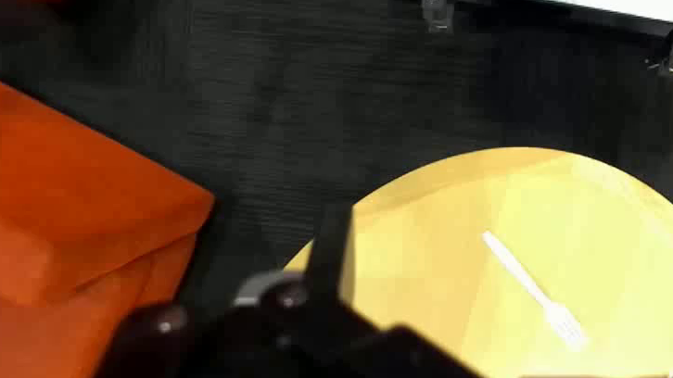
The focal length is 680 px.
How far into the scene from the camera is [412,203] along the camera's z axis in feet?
2.484

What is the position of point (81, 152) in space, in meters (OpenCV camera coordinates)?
(-0.417, -0.062, 1.171)

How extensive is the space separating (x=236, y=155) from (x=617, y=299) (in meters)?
0.870

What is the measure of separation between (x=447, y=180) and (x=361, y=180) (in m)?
0.606

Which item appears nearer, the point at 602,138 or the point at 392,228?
the point at 392,228

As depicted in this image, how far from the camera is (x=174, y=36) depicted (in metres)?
1.404

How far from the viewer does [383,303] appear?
2.566 ft

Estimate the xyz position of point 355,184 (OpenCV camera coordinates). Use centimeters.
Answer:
(4.0, -0.9, 135.0)

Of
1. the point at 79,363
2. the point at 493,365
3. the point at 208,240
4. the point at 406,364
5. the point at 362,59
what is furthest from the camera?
the point at 208,240

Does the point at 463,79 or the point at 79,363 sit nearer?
the point at 79,363

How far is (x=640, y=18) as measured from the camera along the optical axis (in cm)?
51.0

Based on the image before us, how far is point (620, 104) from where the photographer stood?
1.212 meters

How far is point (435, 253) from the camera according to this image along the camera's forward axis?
76.0 cm

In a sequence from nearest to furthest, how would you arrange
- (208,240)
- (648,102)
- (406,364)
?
(406,364), (648,102), (208,240)

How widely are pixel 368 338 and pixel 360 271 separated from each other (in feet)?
2.261

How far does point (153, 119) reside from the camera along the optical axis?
1.437 meters

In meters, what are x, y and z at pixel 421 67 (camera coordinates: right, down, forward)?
(0.164, -0.235, 1.292)

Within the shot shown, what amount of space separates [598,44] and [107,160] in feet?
2.935

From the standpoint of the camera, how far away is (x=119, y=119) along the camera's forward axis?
1454 millimetres

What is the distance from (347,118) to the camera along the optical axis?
1339 mm

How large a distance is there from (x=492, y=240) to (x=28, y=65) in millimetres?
1145

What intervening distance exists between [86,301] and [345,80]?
61.5 cm

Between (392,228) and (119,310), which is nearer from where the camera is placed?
(392,228)
